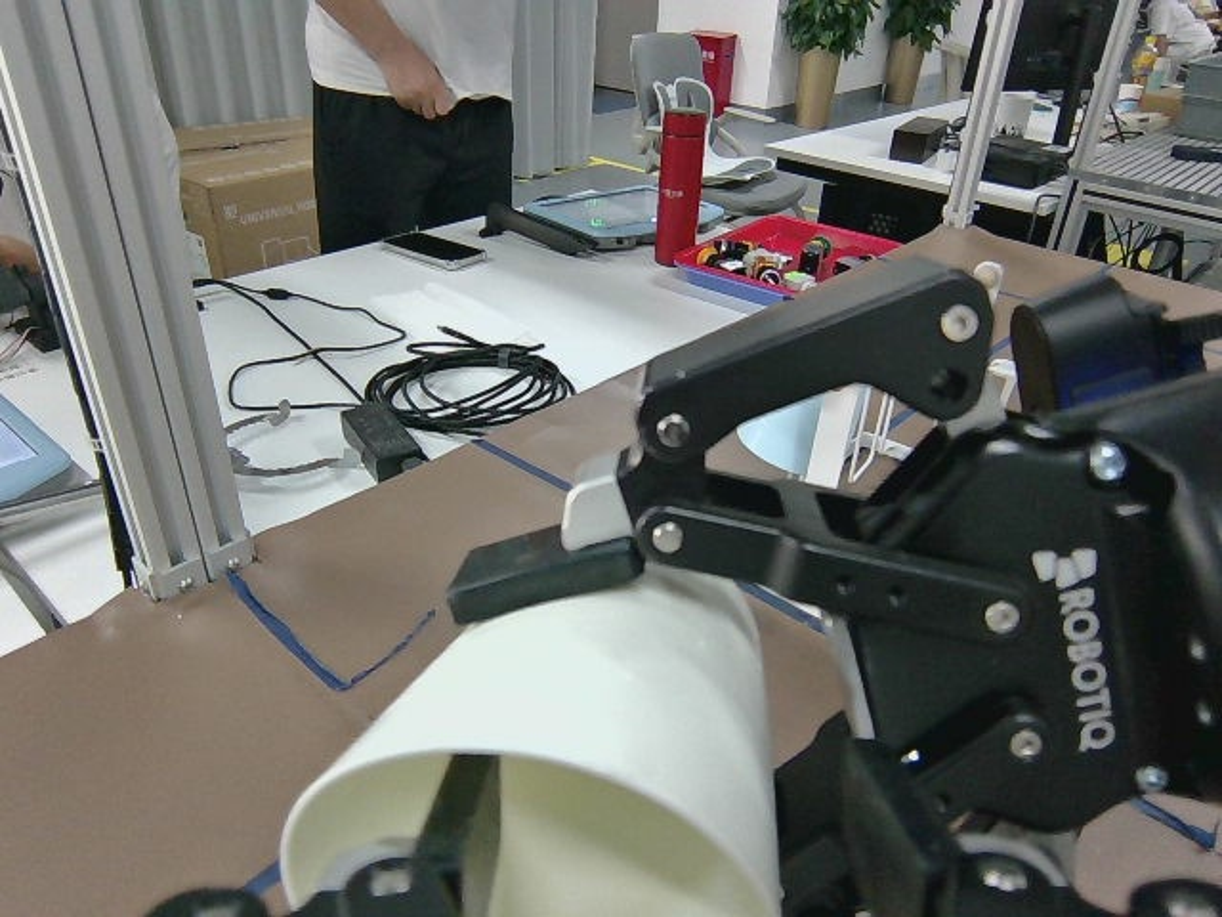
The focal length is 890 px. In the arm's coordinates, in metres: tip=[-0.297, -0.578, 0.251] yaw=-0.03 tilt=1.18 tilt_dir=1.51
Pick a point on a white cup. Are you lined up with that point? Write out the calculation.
White cup: pixel (617, 702)
Where the gripper would land if it went straight down: (684, 779)
Error right in the image ≈ -0.014 m
Error up in the image ≈ -0.013 m, ignoring height (the point only appears above the landing spot because of the viewpoint)
Image right, in the arm's axes = (cos(yaw), sin(yaw)) = (cos(-0.03), sin(-0.03)) = (1.000, -0.030)
Image up, in the arm's axes = (-sin(yaw), cos(yaw)) = (0.030, 1.000)
Move = error right × image right + error up × image up = -0.014 × (1.000, -0.030) + (-0.013) × (0.030, 1.000) = (-0.014, -0.013) m
New position = tip + move = (-0.297, -0.578) + (-0.014, -0.013) = (-0.311, -0.591) m
Length of the move = √((-0.014)² + (-0.013)²) = 0.019 m
Lined up (within 0.02 m)? 0.019 < 0.02, so yes
